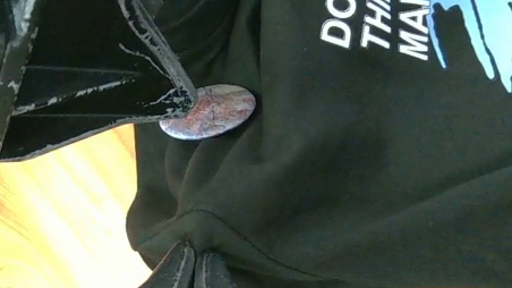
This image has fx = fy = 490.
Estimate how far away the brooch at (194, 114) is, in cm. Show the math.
Physical span ≈ 4.1 cm
Opposite edges: (160, 122), (256, 101)
Span in pixels = sqrt((256 - 160)^2 + (122 - 101)^2) = 98 px
Depth = focal length * physical span / span in pixels = 490 * 4.1 / 98 = 20.5 cm
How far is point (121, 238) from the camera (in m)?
0.257
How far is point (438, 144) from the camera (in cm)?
18.7
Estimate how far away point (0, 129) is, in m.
0.130
